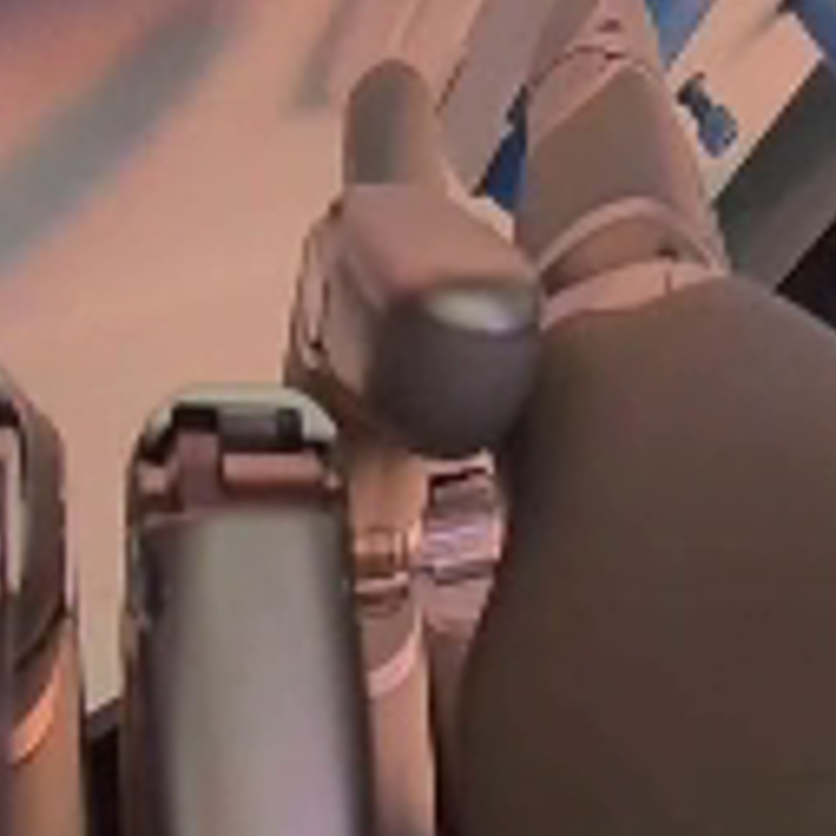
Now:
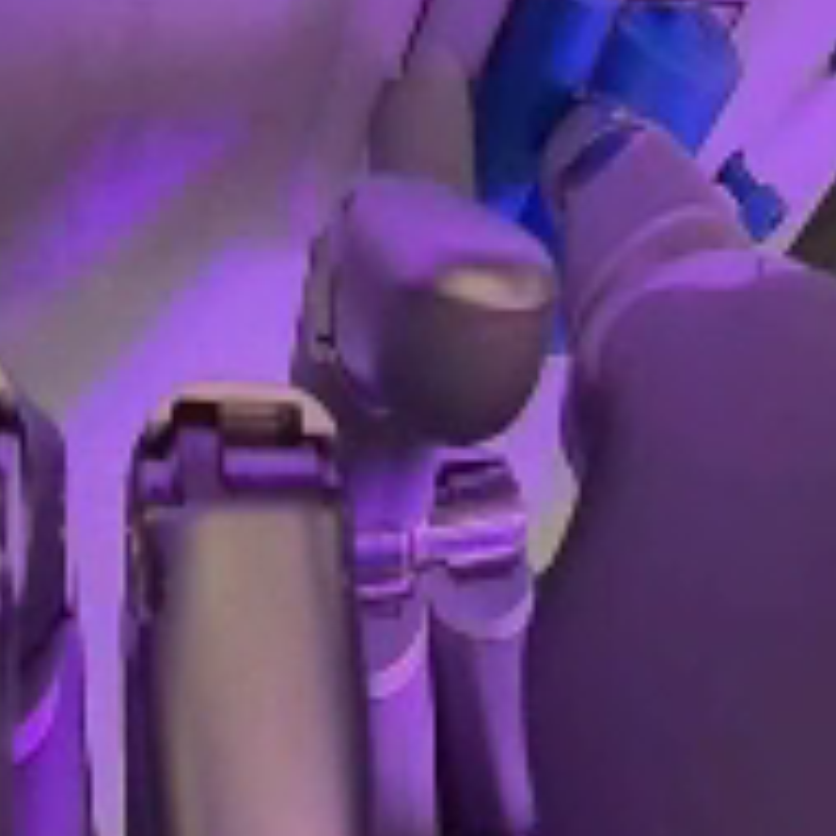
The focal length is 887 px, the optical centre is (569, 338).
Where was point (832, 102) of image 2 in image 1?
[785, 37]
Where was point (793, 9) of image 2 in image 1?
out of view
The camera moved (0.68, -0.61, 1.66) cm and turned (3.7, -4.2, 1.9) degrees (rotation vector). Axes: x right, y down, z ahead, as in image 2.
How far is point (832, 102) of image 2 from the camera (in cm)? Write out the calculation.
Same point in image 1: (785, 37)
Lens distortion: too large to triangulate
Depth ≈ 29.6 cm
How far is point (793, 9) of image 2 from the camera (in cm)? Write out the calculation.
Same point in image 1: out of view, so can't triangulate
Depth ≈ 22.5 cm
